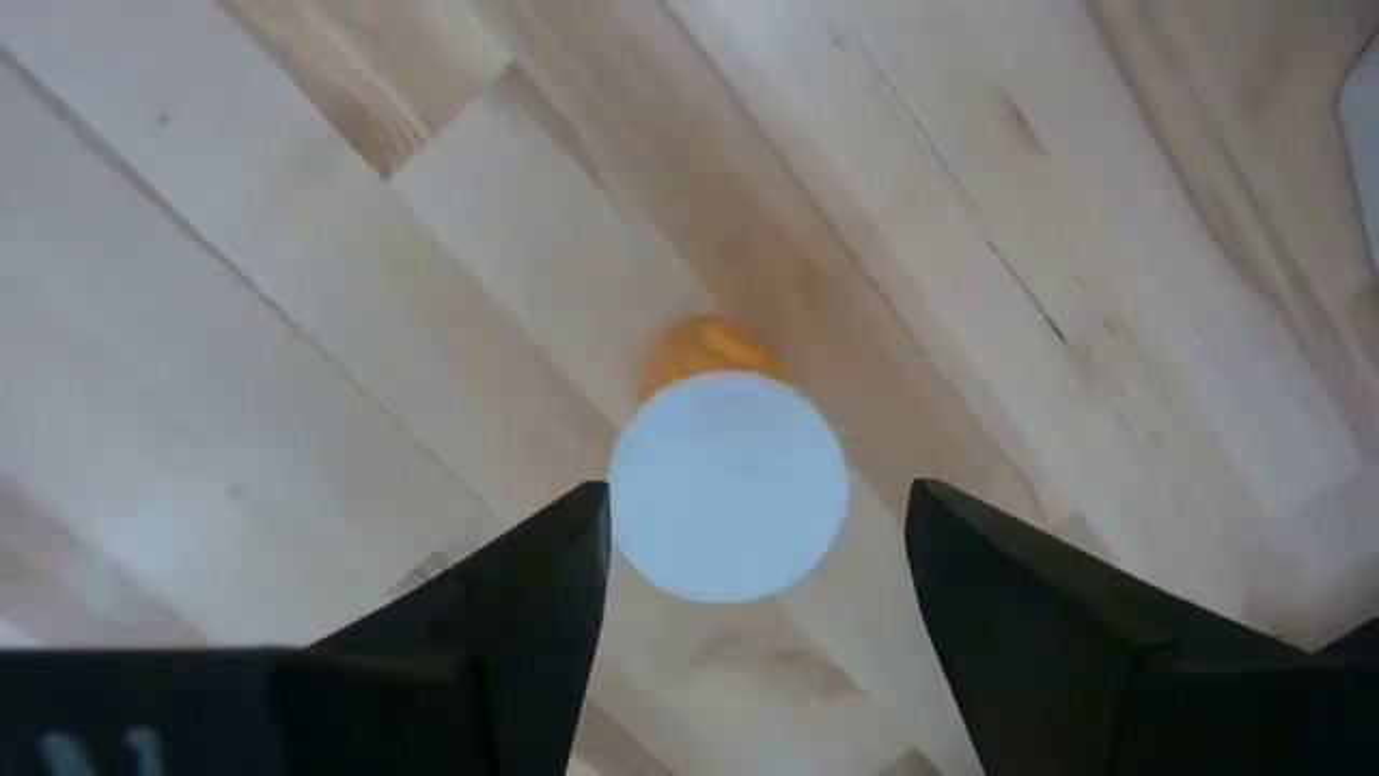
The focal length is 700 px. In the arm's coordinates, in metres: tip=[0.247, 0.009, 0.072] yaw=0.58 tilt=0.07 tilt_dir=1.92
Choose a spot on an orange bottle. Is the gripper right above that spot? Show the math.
Orange bottle: at (729, 479)
Where the gripper would land: (760, 488)
Offset right in the picture ~ -0.005 m
Offset up in the picture ~ 0.002 m
Picture right, in the arm's axes = (cos(yaw), sin(yaw)) = (cos(0.58), sin(0.58)) = (0.836, 0.548)
Picture up, in the arm's axes = (-sin(yaw), cos(yaw)) = (-0.548, 0.836)
Move = offset right * picture right + offset up * picture up = -0.005 * (0.836, 0.548) + 0.002 * (-0.548, 0.836) = (-0.005, -0.001) m
Goal = tip + move = (0.247, 0.009) + (-0.005, -0.001) = (0.242, 0.008) m
Distance to move = sqrt((-0.005)**2 + (-0.001)**2) = 0.005 m
Lined up (within 0.02 m)? 0.005 < 0.02, so yes
